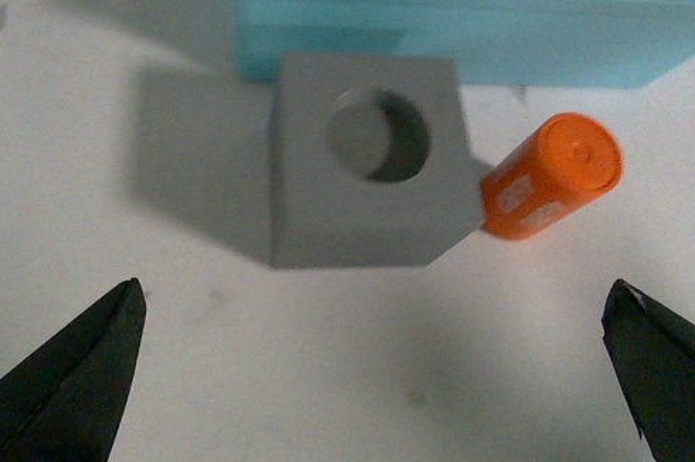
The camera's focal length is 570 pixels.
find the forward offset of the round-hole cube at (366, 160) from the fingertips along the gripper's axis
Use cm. 15.8
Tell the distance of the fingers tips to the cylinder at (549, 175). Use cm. 20.2
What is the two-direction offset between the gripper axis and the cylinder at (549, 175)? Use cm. 10.6 to the right; 7.0 down
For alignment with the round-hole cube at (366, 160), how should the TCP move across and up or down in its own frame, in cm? 1.8 to the right; 6.3 down
